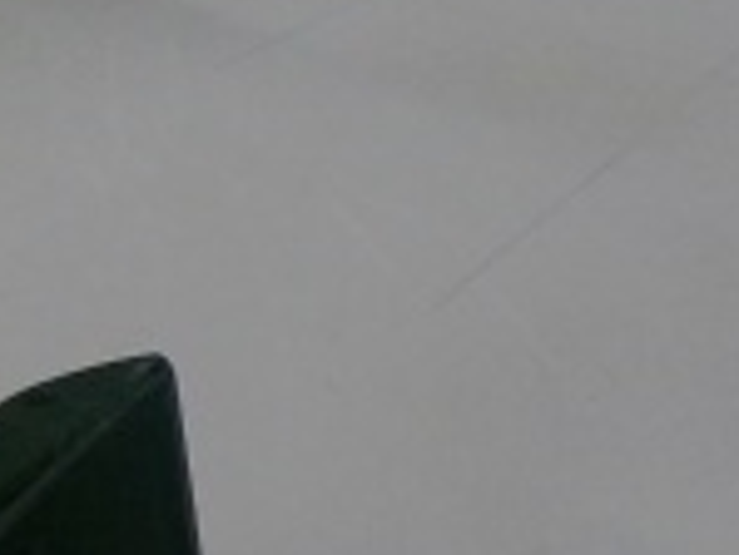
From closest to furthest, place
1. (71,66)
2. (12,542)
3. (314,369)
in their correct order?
1. (12,542)
2. (314,369)
3. (71,66)

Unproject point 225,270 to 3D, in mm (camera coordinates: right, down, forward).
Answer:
(-29, -1, 243)

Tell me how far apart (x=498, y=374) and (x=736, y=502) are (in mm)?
53

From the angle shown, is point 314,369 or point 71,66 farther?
point 71,66

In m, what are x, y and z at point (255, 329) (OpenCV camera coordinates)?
(-0.021, 0.011, 0.225)

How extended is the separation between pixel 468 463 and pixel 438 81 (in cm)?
15.3

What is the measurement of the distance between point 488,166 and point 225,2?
0.436 ft

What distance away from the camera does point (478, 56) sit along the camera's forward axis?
0.325 m

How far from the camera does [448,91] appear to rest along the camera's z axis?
1.008 feet

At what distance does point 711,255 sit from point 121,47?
0.190 metres

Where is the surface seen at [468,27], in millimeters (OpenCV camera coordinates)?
(32, -78, 343)

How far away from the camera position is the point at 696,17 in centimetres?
34.4

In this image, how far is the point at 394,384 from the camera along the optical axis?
207 mm

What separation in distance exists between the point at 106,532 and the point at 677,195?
20.0 cm

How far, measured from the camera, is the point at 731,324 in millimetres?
212

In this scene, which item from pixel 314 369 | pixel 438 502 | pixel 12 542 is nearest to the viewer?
pixel 12 542

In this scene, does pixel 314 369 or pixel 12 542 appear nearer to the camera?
pixel 12 542

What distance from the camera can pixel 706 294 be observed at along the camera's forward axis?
222 millimetres

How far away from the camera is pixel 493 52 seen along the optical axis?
32.7 centimetres

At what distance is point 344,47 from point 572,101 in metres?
0.074

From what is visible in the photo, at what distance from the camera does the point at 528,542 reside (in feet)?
0.562

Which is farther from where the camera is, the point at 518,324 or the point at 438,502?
the point at 518,324

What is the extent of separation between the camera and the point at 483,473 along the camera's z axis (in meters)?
0.186
